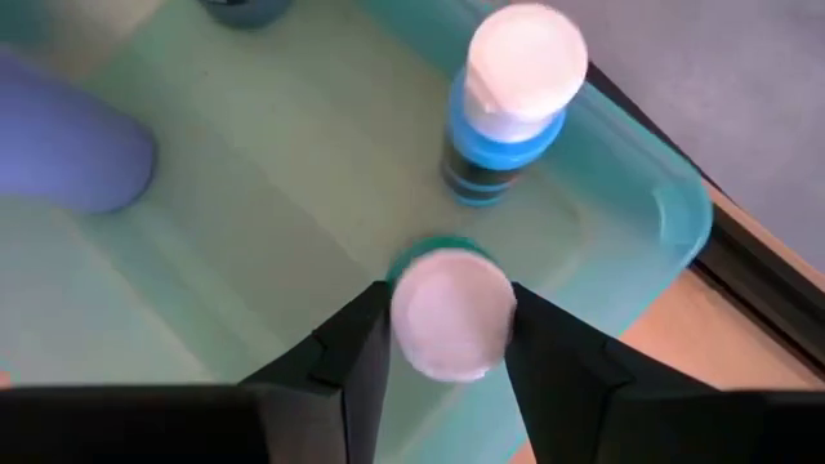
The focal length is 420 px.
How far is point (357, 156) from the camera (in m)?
0.197
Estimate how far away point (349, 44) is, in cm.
20.3
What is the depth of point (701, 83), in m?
0.196
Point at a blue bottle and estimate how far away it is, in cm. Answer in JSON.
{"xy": [75, 147], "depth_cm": 15.3}
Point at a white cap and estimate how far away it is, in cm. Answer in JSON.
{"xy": [529, 49], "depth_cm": 9.3}
